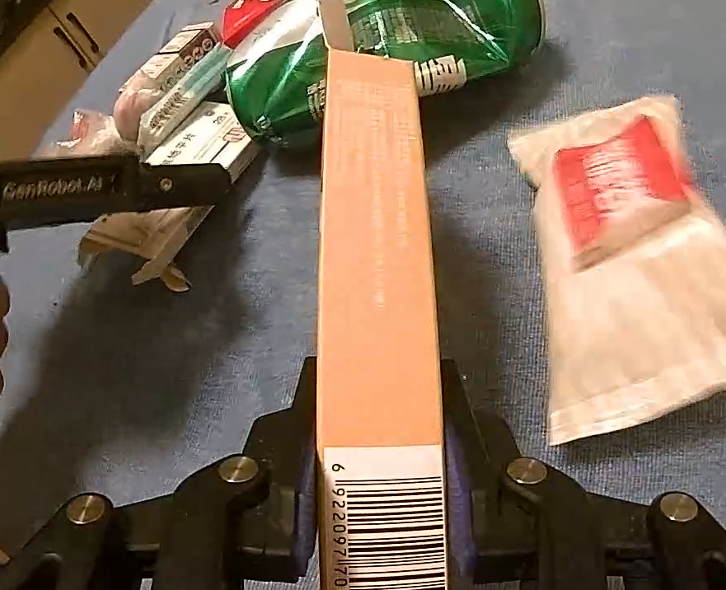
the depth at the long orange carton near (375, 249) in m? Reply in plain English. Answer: From where the picture was taken, the long orange carton near (375, 249) is about 0.109 m away.
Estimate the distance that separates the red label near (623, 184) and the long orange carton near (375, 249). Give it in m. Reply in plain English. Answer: As the crow flies, the red label near (623, 184) to the long orange carton near (375, 249) is 0.086 m.
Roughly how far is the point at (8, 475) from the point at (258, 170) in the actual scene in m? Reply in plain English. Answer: Between the point at (8, 475) and the point at (258, 170), the distance is 0.220 m.
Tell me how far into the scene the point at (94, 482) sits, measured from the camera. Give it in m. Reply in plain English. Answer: Relative to the camera, the point at (94, 482) sits at a depth of 0.190 m.
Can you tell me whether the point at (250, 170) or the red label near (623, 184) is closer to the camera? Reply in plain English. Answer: Weighing the point at (250, 170) against the red label near (623, 184) for camera distance, the nearer is the red label near (623, 184).
